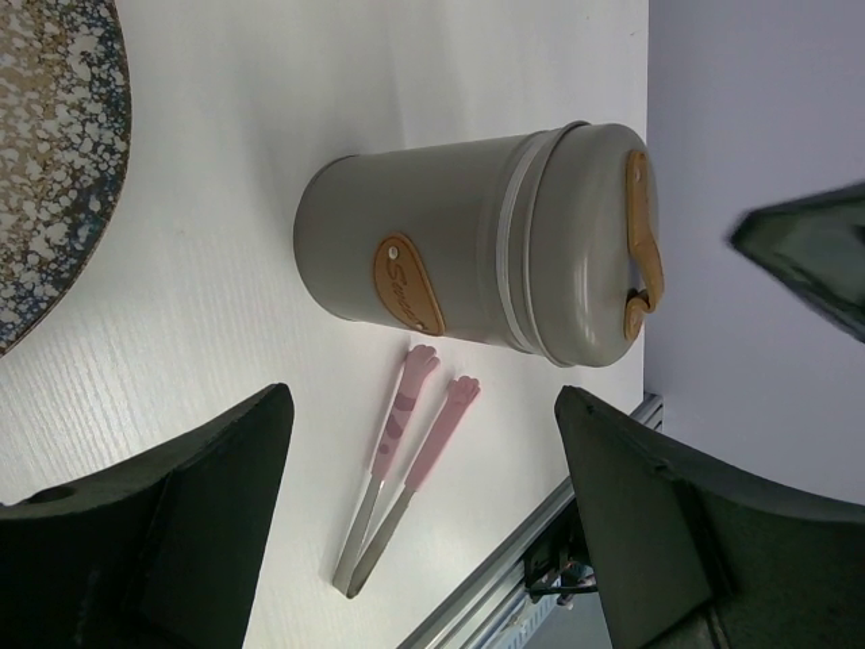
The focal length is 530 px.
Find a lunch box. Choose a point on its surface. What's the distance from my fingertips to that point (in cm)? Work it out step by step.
Where the fingertips would meet: at (427, 398), depth ≈ 14.9 cm
Lunch box: at (460, 257), depth ≈ 22.5 cm
Forward = object depth - fingertip depth = 22.5 - 14.9 = 7.6 cm
Right of the fingertips ≈ 1.3 cm
Down from the fingertips ≈ -5.0 cm
Straight-line distance = sqrt(forward^2 + right^2 + down^2) = sqrt(7.6^2 + 1.3^2 + (-5.0)^2) = 9.2 cm
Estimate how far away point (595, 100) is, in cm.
55.1
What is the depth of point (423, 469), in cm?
39.9
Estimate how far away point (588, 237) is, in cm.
19.9
